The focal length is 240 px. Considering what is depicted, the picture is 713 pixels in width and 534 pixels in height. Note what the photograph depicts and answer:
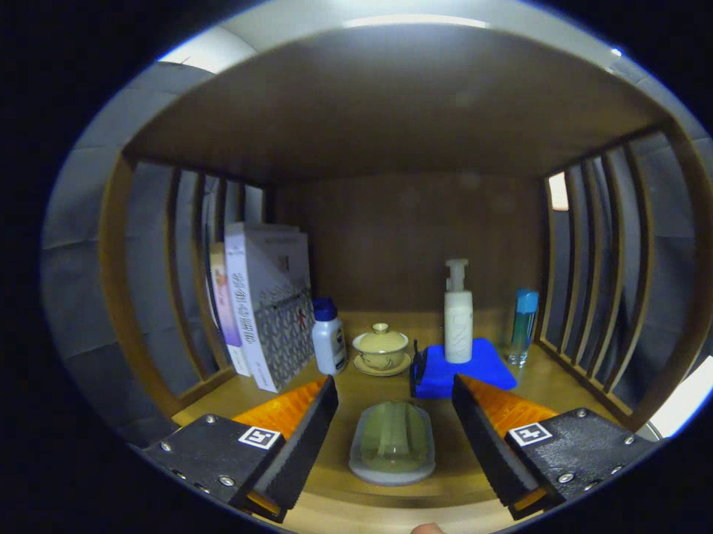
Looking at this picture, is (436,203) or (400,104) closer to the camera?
(400,104)

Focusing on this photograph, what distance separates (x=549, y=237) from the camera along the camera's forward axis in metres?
0.328

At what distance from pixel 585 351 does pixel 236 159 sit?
594 millimetres

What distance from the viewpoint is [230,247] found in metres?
0.268

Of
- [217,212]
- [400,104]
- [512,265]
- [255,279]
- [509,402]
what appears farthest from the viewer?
[512,265]

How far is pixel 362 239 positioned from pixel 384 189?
11.2 centimetres

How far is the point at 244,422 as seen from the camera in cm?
8.1

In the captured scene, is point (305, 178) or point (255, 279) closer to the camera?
point (255, 279)

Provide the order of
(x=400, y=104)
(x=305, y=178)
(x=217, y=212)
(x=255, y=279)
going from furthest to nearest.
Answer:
(x=305, y=178) → (x=217, y=212) → (x=255, y=279) → (x=400, y=104)

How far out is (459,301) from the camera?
32.6cm

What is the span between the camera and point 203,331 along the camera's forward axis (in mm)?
293

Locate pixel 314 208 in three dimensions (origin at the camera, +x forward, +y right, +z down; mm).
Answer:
(456, -83, -129)

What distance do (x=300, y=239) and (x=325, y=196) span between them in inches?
4.74

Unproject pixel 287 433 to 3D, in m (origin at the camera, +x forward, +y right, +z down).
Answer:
(0.077, -0.033, 0.080)

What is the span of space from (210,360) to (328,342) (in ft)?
0.629

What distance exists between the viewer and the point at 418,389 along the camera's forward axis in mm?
269

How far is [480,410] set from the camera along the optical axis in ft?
0.278

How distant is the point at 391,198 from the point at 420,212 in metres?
0.060

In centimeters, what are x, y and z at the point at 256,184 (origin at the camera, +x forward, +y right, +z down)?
(41.9, -19.8, -18.2)

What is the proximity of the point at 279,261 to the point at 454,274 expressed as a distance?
257 millimetres

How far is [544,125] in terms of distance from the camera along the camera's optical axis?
161 mm

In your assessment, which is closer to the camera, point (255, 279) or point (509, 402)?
point (509, 402)

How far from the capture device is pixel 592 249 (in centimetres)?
20.5
